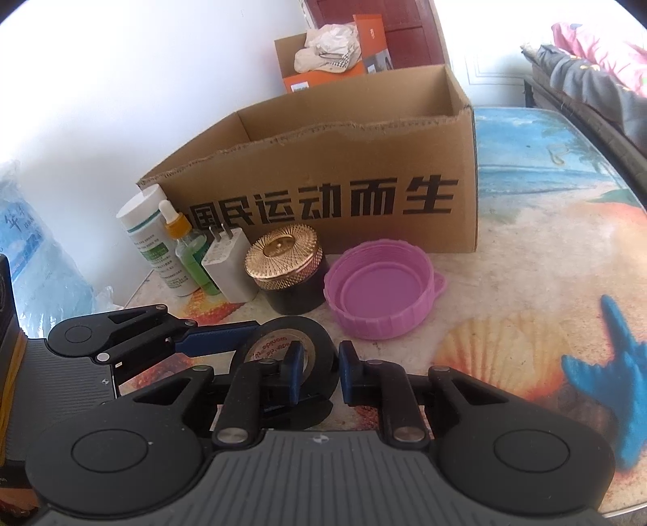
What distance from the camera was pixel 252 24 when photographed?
3.516 ft

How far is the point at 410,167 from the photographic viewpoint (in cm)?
17.0

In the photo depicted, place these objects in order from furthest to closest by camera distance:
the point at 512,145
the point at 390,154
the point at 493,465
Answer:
the point at 512,145 > the point at 390,154 > the point at 493,465

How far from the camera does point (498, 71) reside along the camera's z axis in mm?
1323

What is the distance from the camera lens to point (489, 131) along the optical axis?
1.146ft

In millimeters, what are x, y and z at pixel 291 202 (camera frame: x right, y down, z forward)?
(-22, -55, 222)

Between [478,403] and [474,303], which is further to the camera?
[474,303]

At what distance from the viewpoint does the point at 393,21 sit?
1346 millimetres

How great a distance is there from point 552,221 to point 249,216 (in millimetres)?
262

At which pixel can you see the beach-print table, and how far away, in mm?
[546,251], 183 mm

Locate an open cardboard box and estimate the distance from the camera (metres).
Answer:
(343, 161), 0.182 metres

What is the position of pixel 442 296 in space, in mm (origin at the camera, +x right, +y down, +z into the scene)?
(81, 14, 191)

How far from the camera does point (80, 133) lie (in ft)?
1.835

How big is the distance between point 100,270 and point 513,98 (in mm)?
2298

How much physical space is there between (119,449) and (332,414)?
116mm

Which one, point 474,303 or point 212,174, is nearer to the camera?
point 474,303

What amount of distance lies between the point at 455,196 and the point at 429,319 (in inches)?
3.17

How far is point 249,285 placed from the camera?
24.2 centimetres

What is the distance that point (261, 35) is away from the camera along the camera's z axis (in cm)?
114.1
